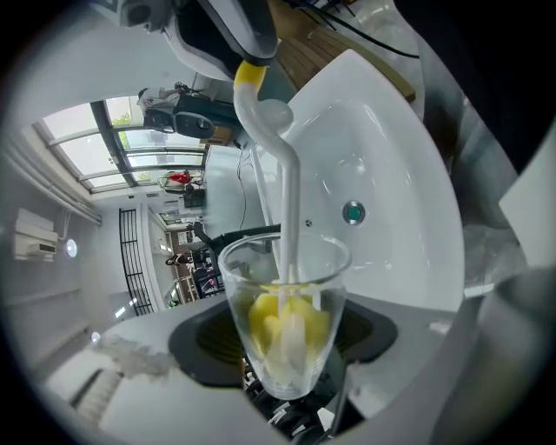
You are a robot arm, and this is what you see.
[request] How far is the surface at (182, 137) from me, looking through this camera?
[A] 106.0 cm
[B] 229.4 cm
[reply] [B]
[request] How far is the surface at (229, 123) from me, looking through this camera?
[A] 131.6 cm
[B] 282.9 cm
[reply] [A]
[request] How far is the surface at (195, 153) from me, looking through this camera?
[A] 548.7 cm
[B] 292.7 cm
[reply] [B]
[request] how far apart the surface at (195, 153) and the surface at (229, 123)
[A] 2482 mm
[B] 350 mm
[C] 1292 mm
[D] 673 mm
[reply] [A]
